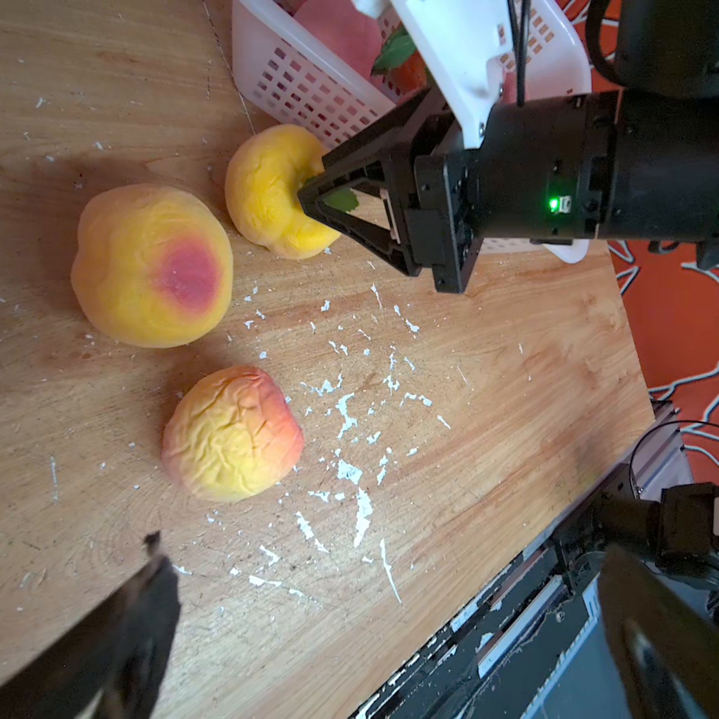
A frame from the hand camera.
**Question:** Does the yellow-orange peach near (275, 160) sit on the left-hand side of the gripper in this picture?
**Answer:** yes

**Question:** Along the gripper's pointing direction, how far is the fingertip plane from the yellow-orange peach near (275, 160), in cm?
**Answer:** approx. 20cm

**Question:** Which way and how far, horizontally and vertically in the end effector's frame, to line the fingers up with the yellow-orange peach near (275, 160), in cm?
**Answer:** 6cm to the left, 7cm up

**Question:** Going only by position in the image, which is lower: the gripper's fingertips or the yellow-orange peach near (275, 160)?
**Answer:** the gripper's fingertips

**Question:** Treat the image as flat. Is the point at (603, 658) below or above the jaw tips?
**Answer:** below

